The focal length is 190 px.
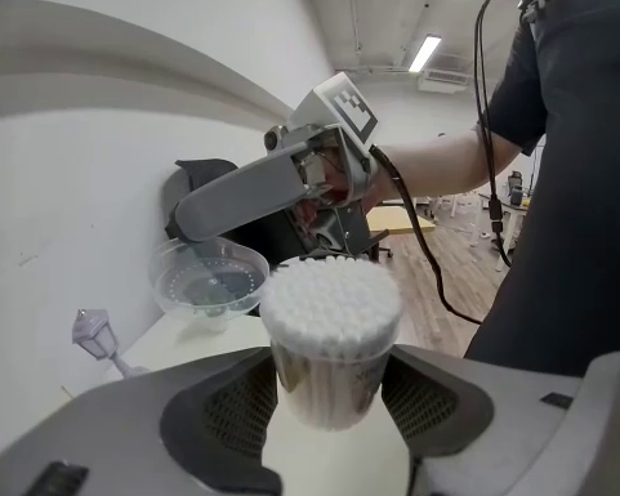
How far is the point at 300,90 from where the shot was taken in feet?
4.352

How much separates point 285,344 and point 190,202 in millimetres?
84

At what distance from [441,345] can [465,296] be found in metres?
0.683

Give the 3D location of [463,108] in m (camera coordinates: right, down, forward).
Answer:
(3.561, -3.348, 3.187)

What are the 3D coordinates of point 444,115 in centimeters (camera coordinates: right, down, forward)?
(302.6, -309.9, 334.2)

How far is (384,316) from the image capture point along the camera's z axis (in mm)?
61

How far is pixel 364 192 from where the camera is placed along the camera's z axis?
149mm

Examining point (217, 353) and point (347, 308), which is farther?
point (217, 353)

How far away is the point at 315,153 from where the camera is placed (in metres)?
0.130

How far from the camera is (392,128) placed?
3650 mm

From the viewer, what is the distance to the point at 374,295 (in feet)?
0.221

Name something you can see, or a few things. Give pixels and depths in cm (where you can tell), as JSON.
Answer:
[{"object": "clear lid", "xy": [209, 280]}, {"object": "cotton swab container", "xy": [325, 378], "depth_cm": 6.1}]

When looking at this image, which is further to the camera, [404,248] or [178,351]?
[404,248]

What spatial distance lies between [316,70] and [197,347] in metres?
2.728

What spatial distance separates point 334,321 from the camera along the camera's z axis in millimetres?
61

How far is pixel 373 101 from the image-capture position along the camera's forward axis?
140.86 inches

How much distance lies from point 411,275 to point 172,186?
6.711 feet

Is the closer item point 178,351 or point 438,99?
point 178,351
